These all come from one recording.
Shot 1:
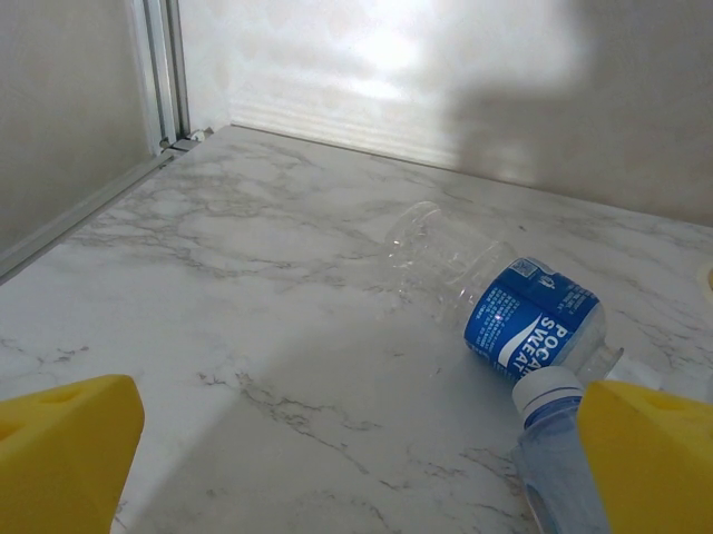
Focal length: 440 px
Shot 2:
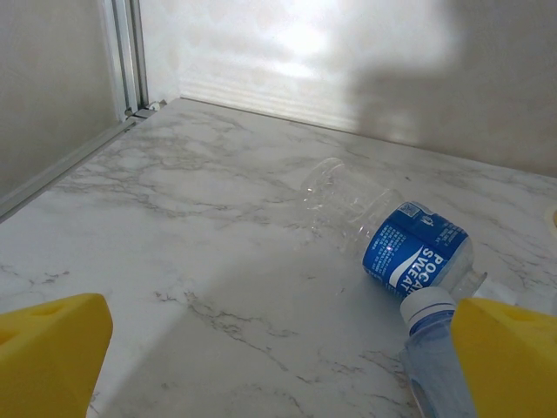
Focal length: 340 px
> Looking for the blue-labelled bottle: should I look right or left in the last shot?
right
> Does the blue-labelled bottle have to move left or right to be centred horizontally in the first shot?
left
